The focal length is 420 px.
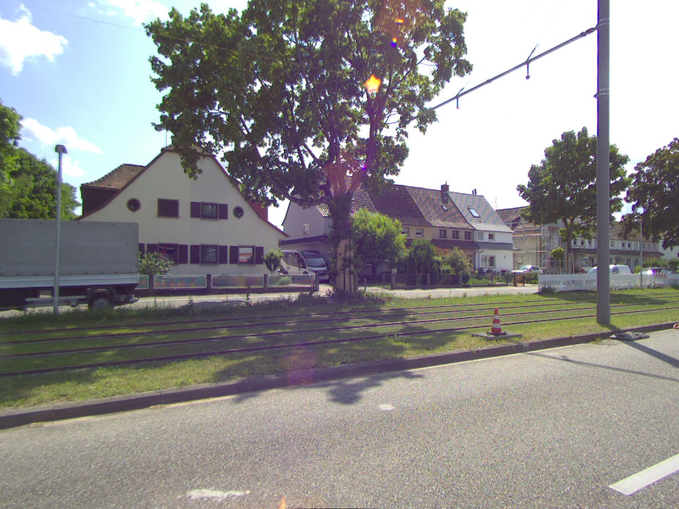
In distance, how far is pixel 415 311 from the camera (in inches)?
527

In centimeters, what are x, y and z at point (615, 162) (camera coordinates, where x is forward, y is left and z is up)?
(2456, -1624, 519)

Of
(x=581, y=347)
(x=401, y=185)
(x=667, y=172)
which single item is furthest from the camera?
(x=401, y=185)

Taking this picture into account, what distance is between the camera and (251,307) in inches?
531

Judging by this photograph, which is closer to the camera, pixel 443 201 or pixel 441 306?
pixel 441 306

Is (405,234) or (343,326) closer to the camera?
(343,326)

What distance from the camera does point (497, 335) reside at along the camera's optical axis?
8272 mm

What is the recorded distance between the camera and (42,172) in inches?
1513

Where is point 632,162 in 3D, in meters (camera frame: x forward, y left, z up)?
(37.39, -26.19, 7.89)

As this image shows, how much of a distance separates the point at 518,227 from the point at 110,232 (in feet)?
172

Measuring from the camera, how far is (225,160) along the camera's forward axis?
17901 mm

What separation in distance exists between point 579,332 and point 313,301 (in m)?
8.62

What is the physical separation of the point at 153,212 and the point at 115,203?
2.17 m

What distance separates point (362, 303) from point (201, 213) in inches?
661

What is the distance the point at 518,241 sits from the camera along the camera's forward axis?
55441 mm

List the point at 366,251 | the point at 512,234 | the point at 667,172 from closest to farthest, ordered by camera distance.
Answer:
1. the point at 366,251
2. the point at 667,172
3. the point at 512,234

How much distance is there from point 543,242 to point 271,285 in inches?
1669

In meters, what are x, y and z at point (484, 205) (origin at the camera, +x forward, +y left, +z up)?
(52.34, -18.16, 5.83)

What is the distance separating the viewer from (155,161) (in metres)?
26.6

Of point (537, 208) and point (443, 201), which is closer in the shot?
point (537, 208)

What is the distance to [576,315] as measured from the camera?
12.1 meters

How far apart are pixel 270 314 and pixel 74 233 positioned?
6358 mm

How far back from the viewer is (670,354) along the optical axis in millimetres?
7037
